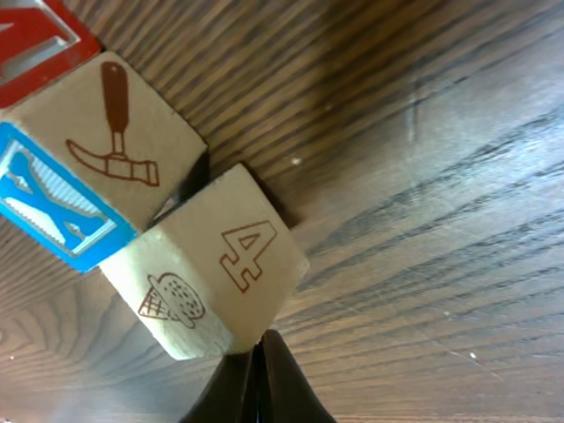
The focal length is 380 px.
left or right: which way does the tan block at pixel 207,275 go to reach the blue-sided block at pixel 21,182? -> left
Is the tan block at pixel 207,275 narrow enough for the robot's fingers, which open to 2 centimetres? -> No
To land on the blue-sided block at pixel 21,182, should the tan block at pixel 207,275 move up or down on screen? -> up
